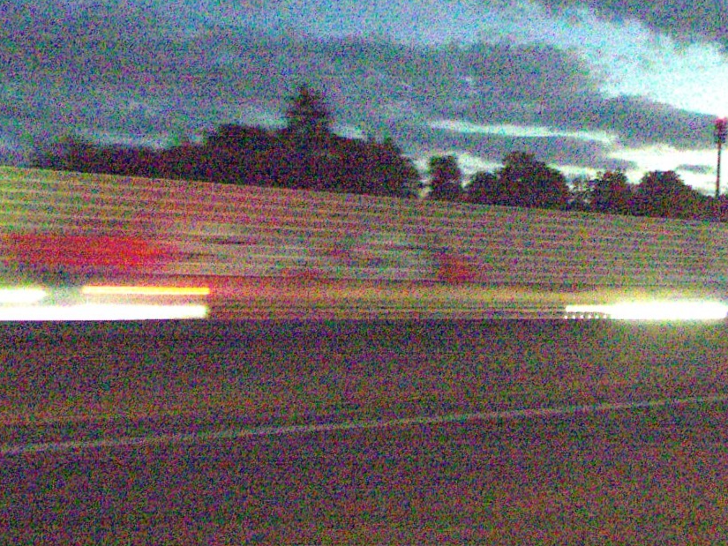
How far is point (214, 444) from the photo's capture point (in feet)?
25.5

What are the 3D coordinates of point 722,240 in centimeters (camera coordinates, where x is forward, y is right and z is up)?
(4245, 1770, 153)

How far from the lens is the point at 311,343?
10138 millimetres

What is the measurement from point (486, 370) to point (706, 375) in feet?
13.4

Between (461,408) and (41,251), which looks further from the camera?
(41,251)

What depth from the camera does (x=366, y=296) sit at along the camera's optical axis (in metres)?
32.3

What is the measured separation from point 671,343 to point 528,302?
21798 mm

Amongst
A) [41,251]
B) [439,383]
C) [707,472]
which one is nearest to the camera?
[707,472]

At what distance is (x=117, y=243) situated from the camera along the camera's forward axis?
28.1 meters

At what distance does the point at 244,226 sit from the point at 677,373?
64.4 ft

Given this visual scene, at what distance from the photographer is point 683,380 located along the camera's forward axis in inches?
510

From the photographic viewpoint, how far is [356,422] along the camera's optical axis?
29.7 feet

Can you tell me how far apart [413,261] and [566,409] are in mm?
23438

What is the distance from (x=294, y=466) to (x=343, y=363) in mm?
3380

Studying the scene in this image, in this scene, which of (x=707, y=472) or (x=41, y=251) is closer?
(x=707, y=472)

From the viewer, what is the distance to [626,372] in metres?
12.4

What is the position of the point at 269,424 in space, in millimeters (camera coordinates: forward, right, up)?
(8811, -947, -1481)

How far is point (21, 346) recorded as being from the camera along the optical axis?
8.59 meters

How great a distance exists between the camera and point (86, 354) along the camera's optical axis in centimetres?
892

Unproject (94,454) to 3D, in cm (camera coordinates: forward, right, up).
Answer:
(723, -222, -145)

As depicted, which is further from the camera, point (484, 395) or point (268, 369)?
point (484, 395)

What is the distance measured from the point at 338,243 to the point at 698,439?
79.1 feet

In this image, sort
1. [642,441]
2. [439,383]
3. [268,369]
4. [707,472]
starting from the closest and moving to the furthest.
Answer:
[707,472]
[642,441]
[268,369]
[439,383]
